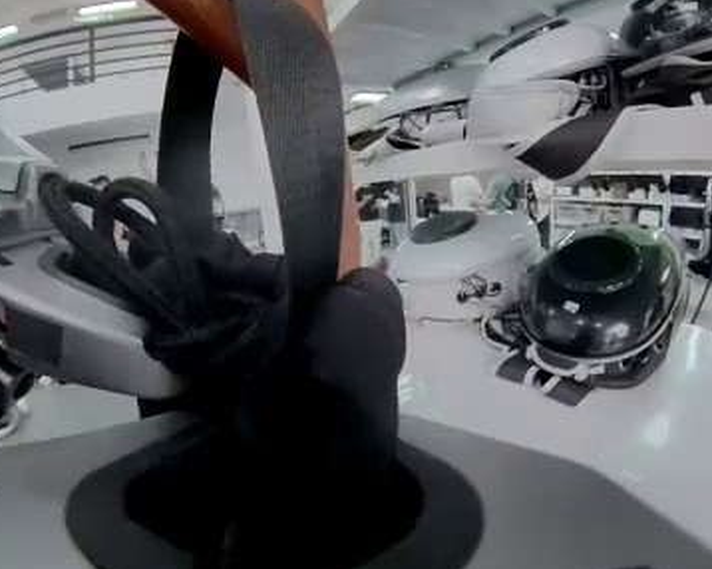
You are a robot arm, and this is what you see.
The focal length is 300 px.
<question>Give me the range from the camera to the spot at (534,382). Measure in inches. Answer in a sentence.</question>
<answer>The camera is separated from the spot at (534,382) by 21.7 inches.</answer>
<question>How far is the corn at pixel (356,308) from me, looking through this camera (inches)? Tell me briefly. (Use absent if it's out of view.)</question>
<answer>absent</answer>
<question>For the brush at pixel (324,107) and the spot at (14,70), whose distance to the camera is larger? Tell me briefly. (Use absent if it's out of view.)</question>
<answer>absent</answer>
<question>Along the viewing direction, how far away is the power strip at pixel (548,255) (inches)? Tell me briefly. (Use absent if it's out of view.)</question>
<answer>absent</answer>
